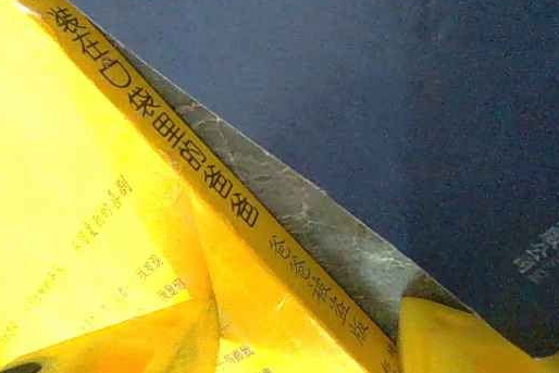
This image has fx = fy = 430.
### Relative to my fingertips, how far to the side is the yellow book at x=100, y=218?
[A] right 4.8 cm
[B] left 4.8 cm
B

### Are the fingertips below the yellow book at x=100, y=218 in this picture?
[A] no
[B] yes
B

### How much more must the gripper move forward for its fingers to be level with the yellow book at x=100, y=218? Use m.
0.013 m

